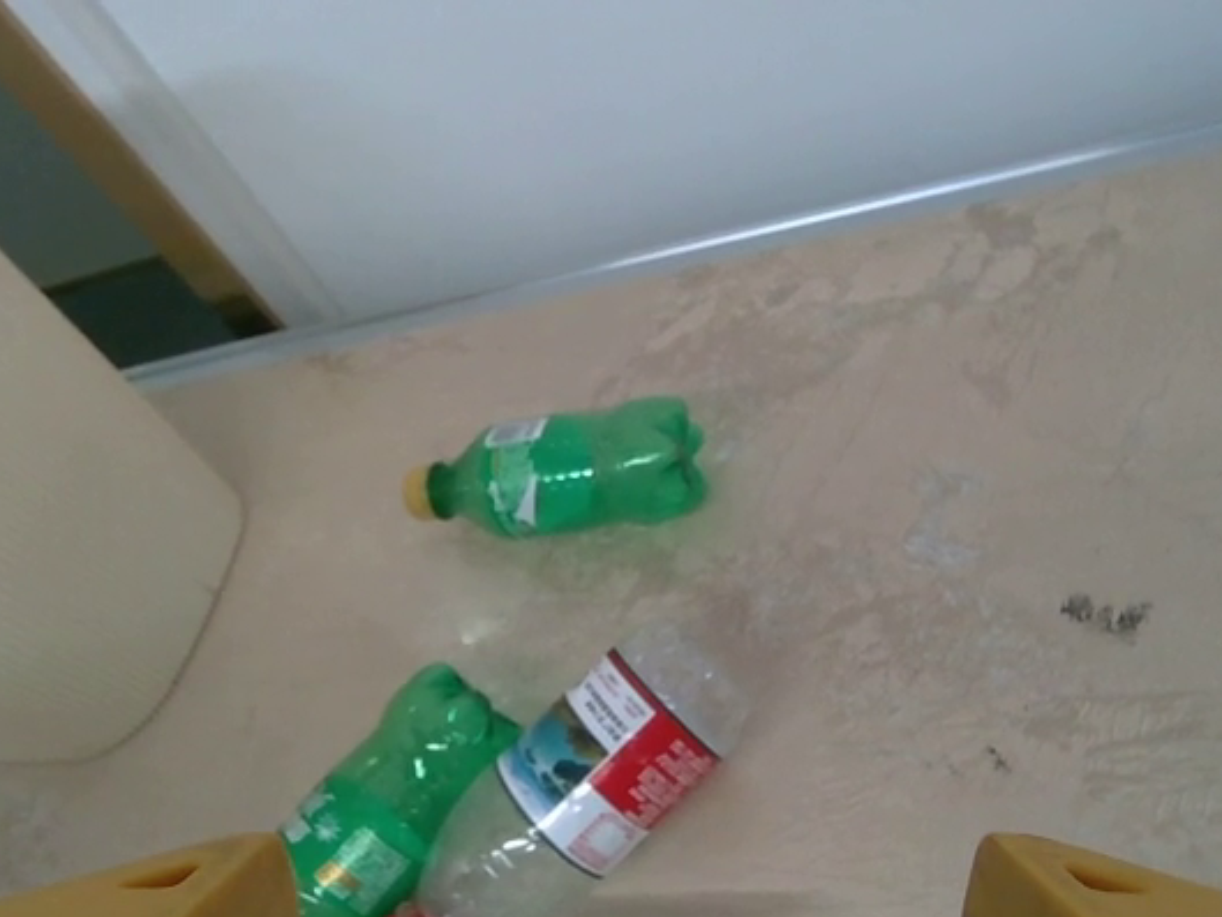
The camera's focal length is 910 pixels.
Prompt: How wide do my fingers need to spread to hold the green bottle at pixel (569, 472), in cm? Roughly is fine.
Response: 6 cm.

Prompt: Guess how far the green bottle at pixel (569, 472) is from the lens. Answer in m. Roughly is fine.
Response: 0.44 m.

